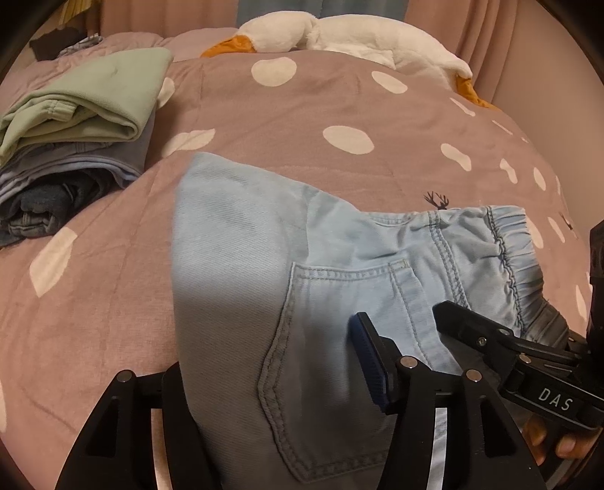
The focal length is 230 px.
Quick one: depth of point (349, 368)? Looks like 9.6 cm.
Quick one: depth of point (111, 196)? Looks like 16.0 cm.
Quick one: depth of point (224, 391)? Looks like 6.6 cm.
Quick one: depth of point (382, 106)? Looks like 28.7 cm.
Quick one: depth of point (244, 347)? Looks like 7.6 cm.
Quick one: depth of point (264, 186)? Looks like 10.6 cm.
